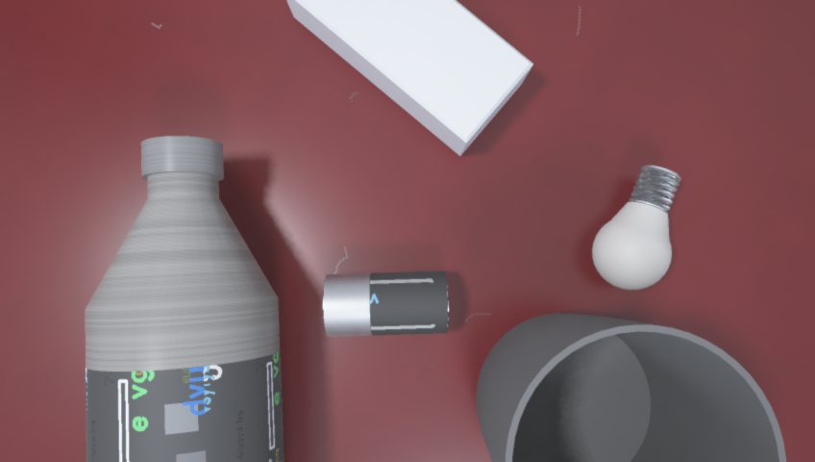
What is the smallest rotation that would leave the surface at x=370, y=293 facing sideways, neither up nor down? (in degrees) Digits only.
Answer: 67
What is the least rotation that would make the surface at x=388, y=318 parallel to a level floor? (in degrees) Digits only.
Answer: 24
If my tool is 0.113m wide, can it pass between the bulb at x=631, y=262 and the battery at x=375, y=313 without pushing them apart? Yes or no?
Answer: No.
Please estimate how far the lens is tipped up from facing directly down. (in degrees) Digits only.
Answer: 4
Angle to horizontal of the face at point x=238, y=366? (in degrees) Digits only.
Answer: 49
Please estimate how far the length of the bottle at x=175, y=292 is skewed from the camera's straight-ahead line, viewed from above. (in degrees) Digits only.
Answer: 5
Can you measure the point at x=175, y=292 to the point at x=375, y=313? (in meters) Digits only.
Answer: 0.076
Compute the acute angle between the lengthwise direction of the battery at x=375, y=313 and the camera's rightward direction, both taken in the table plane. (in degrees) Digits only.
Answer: 2
